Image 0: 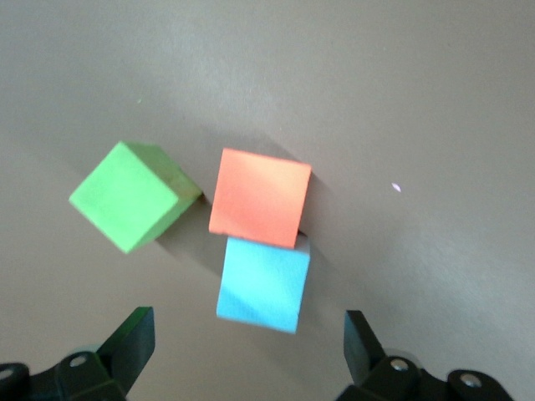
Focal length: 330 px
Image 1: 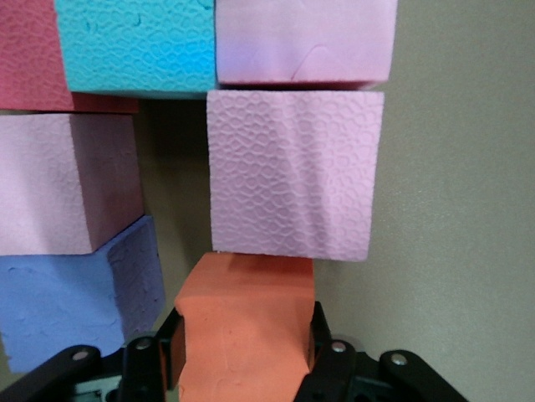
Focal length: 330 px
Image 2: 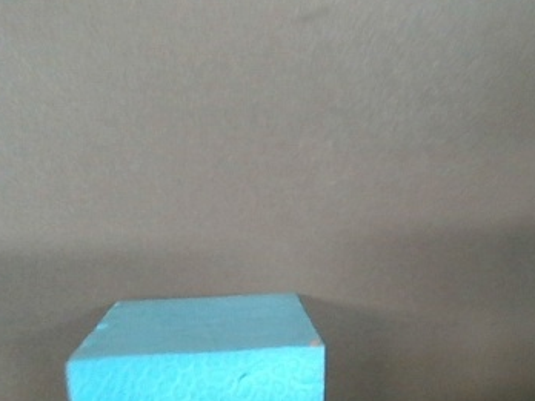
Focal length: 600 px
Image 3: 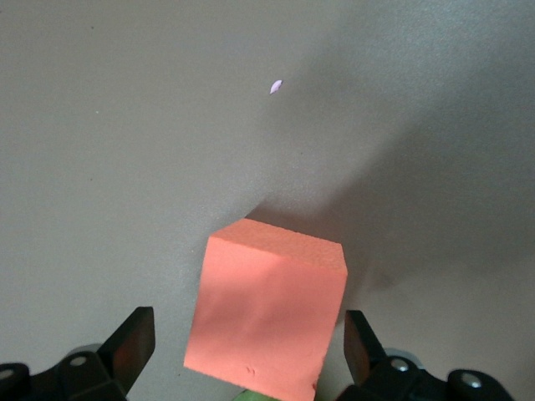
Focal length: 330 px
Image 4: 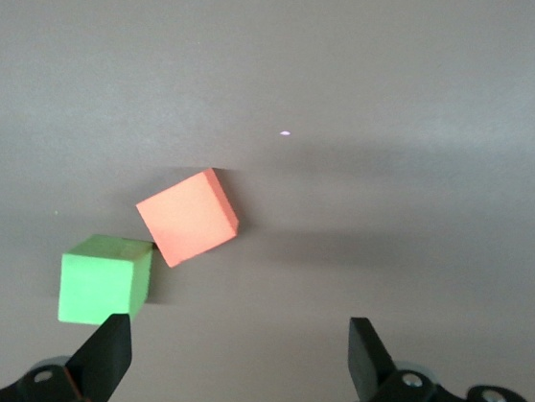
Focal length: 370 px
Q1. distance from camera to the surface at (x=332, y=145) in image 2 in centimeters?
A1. 19.2 cm

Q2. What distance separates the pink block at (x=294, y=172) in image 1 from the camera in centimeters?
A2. 11.3 cm

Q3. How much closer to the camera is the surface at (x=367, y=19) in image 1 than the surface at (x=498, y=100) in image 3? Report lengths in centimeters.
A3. 6.2 cm

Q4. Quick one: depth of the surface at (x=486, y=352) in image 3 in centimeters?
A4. 17.7 cm

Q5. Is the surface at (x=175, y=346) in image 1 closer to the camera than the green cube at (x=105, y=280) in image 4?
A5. yes

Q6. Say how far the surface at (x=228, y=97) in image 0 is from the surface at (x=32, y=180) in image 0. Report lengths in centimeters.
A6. 20.1 cm

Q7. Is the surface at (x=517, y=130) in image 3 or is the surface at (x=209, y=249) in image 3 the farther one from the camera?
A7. the surface at (x=517, y=130) in image 3

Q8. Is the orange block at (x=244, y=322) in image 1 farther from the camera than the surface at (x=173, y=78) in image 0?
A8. no

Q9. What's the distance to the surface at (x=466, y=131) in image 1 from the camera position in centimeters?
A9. 15.7 cm

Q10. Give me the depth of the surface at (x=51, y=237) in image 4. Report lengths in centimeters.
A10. 36.4 cm

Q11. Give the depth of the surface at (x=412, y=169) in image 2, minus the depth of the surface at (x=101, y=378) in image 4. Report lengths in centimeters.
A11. 6.9 cm

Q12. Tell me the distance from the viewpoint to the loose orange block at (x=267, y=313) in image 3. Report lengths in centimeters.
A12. 13.6 cm

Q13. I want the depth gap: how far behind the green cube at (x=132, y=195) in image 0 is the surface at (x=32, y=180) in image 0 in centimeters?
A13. 6.8 cm

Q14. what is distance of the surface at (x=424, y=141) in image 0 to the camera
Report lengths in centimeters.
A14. 26.7 cm

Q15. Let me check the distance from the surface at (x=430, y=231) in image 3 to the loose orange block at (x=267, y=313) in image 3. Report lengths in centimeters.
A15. 10.2 cm

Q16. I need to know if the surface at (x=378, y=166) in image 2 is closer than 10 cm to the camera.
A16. no

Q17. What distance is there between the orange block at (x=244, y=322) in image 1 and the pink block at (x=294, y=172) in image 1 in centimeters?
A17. 6.8 cm

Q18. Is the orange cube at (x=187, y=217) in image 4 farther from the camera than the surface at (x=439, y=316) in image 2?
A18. yes

